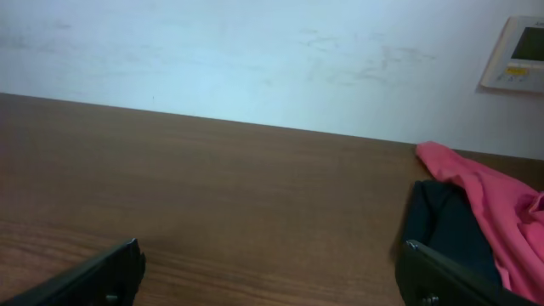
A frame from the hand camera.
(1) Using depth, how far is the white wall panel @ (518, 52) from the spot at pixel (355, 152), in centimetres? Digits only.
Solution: 35.4
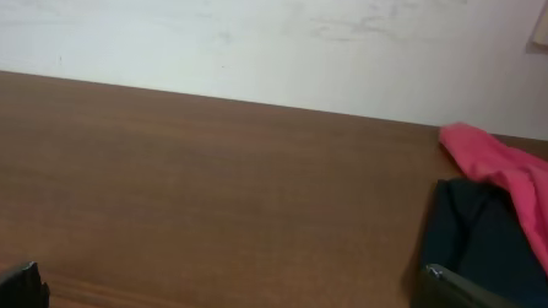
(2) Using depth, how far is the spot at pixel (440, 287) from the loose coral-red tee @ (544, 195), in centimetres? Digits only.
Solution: 39.6
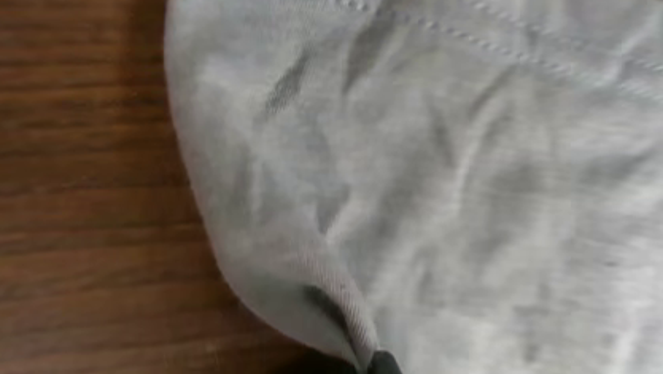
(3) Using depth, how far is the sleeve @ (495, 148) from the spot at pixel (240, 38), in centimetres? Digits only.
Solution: 5.6
